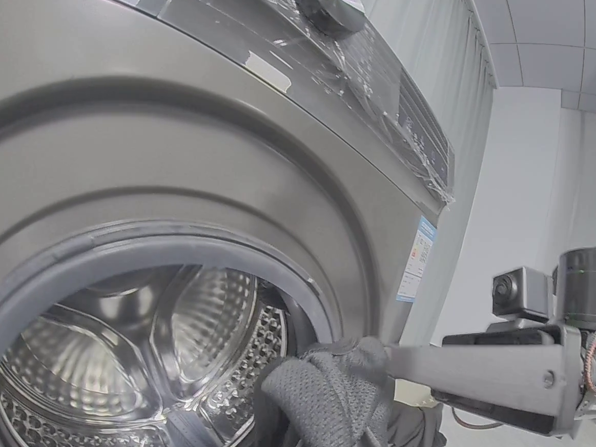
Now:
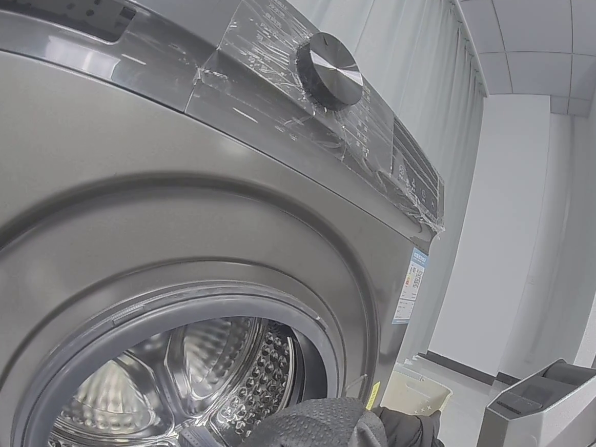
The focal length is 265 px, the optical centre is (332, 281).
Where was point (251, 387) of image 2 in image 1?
[244, 370]
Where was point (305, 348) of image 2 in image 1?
[298, 320]
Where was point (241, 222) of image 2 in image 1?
[219, 150]
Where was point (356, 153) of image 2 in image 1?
[357, 88]
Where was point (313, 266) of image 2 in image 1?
[306, 217]
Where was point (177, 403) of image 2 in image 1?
[165, 385]
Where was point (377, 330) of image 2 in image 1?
[380, 306]
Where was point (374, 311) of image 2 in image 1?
[376, 282]
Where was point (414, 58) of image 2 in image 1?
[423, 44]
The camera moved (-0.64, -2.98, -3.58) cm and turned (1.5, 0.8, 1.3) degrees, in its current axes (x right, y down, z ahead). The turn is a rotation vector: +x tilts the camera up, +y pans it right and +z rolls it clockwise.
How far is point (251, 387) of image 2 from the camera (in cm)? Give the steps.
In image 1: (244, 370)
Lens distortion: too large to triangulate
Estimated depth ≈ 53.2 cm
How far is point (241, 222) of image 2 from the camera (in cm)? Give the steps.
In image 1: (219, 150)
Lens distortion: too large to triangulate
Estimated depth ≈ 17.3 cm
